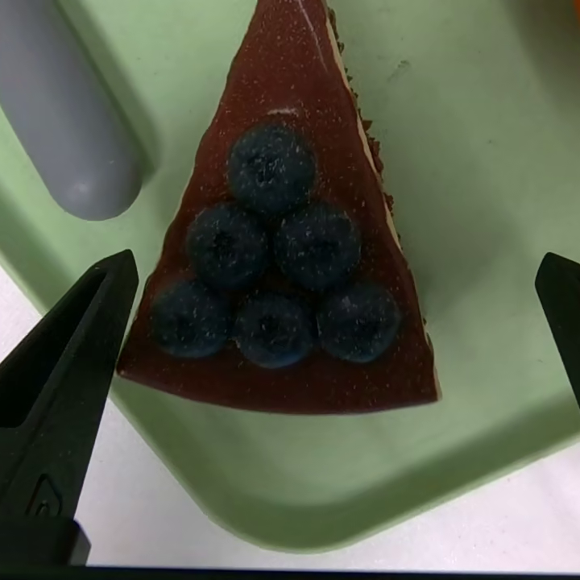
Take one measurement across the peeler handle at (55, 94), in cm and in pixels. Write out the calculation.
True span: about 2.5 cm
Edges: (8, 121), (98, 70)
Span in pixels = sqrt((98 - 8)^2 + (121 - 70)^2) = 103 px
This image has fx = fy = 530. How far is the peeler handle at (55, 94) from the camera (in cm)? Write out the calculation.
Depth = focal length * true span / span in pixels = 530 * 2.5 / 103 = 12.9 cm
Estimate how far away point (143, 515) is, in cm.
17.6
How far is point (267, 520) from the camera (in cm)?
16.7
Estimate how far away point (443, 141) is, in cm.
13.6
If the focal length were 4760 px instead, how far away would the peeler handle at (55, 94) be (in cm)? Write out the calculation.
Depth = focal length * true span / span in pixels = 4760 * 2.5 / 103 = 115.5 cm
